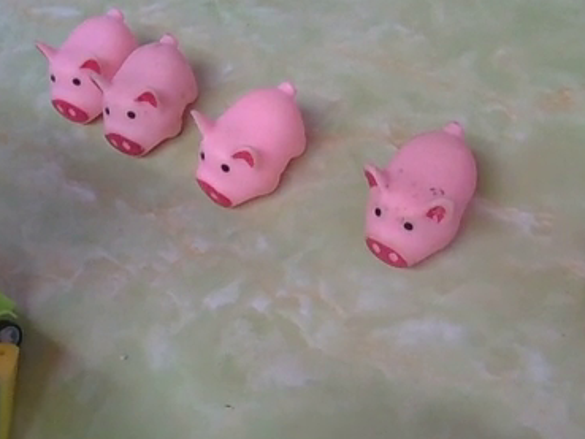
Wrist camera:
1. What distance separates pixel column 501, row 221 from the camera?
Approx. 21.0 cm.
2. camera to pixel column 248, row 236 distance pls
Approx. 23.1 cm.
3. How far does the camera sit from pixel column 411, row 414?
Approx. 18.1 cm.
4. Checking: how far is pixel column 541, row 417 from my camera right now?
Approx. 17.1 cm.
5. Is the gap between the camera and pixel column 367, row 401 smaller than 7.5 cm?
No.
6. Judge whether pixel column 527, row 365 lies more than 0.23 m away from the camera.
No.
